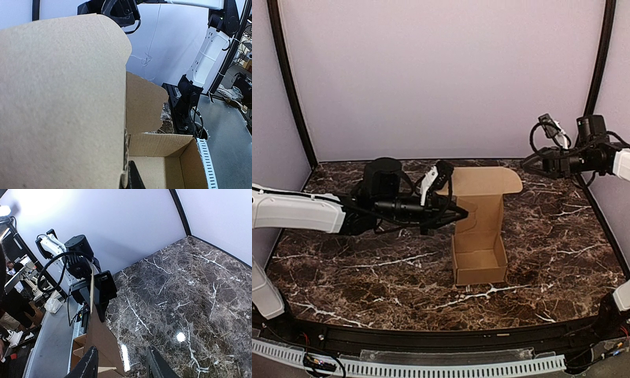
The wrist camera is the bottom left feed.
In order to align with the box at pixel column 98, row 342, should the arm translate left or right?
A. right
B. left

B

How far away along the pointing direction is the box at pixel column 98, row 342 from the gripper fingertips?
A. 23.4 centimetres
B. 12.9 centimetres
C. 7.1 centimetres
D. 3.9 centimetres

C

